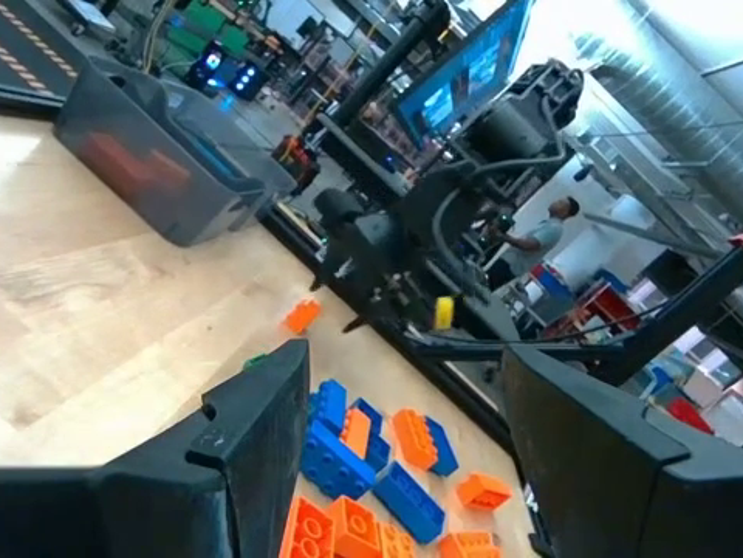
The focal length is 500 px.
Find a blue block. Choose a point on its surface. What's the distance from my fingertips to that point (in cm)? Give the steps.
Where the fingertips would meet: at (401, 372), depth ≈ 11.0 cm
Blue block: at (336, 470), depth ≈ 36.8 cm
Ahead = object depth - fingertip depth = 36.8 - 11.0 = 25.8 cm
Right of the fingertips ≈ -2.4 cm
Down from the fingertips ≈ 11.7 cm
Straight-line distance = √(ahead² + right² + down²) = √(25.8² + (-2.4)² + 11.7²) = 28.4 cm
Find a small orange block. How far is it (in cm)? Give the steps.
Location: (483, 490)
Opposite edges: (467, 477), (498, 508)
Span in pixels = √((498 - 467)² + (508 - 477)²) = 44 px
Actual span ≈ 5.0 cm
Depth = focal length × actual span / span in pixels = 500 × 5.0 / 44 = 56.8 cm
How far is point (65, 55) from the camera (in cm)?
318.7
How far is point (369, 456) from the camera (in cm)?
42.6
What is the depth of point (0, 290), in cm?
30.3
